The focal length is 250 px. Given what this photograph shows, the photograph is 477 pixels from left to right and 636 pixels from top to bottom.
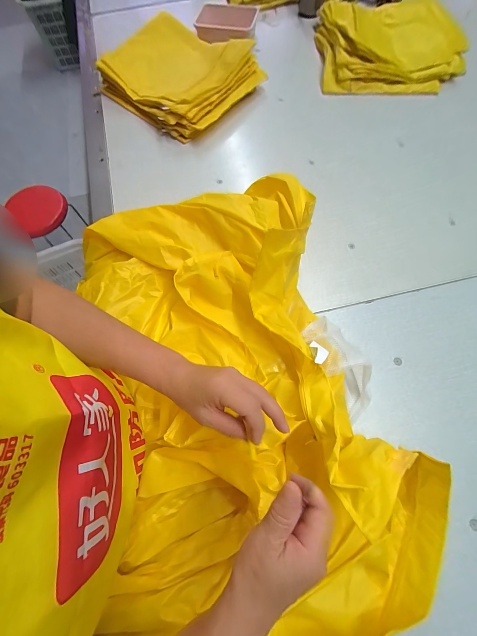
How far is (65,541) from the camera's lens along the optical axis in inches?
6.33

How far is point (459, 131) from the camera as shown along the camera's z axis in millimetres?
684

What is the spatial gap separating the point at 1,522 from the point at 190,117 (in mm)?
766

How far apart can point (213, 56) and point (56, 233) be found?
1135 millimetres

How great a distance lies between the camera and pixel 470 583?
0.329 meters

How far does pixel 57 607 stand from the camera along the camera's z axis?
0.145 metres

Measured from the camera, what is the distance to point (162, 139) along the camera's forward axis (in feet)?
2.181

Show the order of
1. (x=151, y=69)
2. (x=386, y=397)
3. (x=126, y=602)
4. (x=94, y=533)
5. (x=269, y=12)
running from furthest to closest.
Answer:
(x=269, y=12), (x=151, y=69), (x=386, y=397), (x=126, y=602), (x=94, y=533)

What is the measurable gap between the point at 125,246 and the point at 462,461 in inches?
25.42

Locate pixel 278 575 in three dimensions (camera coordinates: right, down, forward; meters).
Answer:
(0.030, 0.198, 0.182)

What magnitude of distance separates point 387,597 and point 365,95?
1.048m

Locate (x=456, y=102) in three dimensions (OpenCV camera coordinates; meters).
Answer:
(0.549, -0.541, 0.724)

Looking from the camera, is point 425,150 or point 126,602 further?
point 425,150

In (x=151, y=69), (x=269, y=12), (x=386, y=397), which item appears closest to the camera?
(x=386, y=397)

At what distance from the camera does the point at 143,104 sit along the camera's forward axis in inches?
26.34

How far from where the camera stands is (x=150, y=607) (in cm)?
26.4

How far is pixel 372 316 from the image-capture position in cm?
48.8

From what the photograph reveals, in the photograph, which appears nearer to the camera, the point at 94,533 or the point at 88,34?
the point at 94,533

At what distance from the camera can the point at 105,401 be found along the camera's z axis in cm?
24.1

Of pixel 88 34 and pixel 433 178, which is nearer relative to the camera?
pixel 433 178

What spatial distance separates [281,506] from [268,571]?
1.86 inches

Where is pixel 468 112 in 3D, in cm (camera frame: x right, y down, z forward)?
(56.7, -50.1, 70.6)

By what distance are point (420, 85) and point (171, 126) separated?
2.220ft
